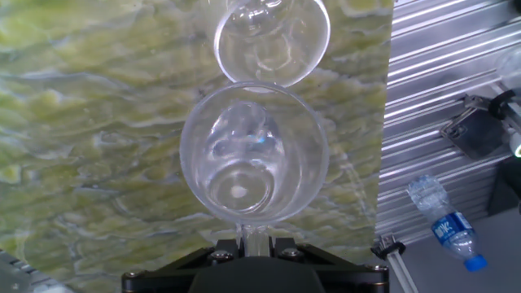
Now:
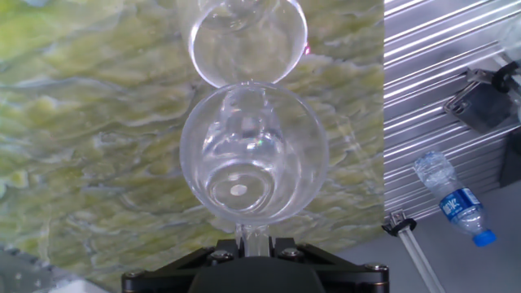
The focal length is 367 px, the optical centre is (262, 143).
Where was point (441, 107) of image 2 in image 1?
[438, 130]
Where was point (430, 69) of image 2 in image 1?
[430, 92]
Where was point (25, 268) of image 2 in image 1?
[5, 270]
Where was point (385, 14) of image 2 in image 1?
[392, 34]
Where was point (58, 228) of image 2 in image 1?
[44, 229]
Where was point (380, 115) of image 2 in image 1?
[379, 135]
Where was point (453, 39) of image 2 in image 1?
[454, 64]
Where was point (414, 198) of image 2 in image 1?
[405, 222]
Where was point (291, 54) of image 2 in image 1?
[310, 59]
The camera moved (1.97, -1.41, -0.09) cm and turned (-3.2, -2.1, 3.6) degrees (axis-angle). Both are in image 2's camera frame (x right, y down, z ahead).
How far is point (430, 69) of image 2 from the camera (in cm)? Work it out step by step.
Match in image 1: (430, 92)
Lens distortion: small
Without the rotation = (430, 92) rotated by (3.2, 2.1, -3.6) degrees = (444, 59)
Shift in x = 444 - 430 = 14 px
Pixels from centre = 444 - 262 = 182 px
Depth = (focal length · move right - pixels from centre · move ahead) / shift = (367 · 1.97 - 182 · (-0.09)) / 14 = (722.99 - (-16.38)) / 14 = 739.37 / 14 = 52.8 cm
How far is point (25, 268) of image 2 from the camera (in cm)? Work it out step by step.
Match in image 1: (5, 270)
Lens distortion: small
Without the rotation = (5, 270) rotated by (3.2, 2.1, -3.6) degrees = (36, 259)
Shift in x = 36 - 25 = 11 px
Pixels from centre = 36 - 262 = -226 px
Depth = (focal length · move right - pixels from centre · move ahead) / shift = (367 · 1.97 - (-226) · (-0.09)) / 11 = (722.99 - 20.34) / 11 = 702.65 / 11 = 63.9 cm
